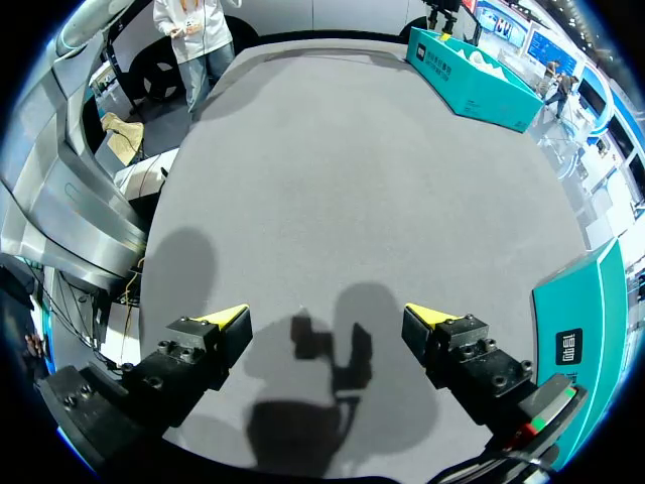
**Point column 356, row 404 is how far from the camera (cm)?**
About 17.6 centimetres.

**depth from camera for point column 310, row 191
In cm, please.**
It's 28.8 centimetres away.

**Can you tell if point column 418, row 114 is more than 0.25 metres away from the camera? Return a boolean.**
true

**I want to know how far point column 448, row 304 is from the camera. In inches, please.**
That's 8.6 inches.

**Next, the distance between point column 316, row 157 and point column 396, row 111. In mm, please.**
It's about 214 millimetres.

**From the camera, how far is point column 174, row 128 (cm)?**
120.8 centimetres or so.

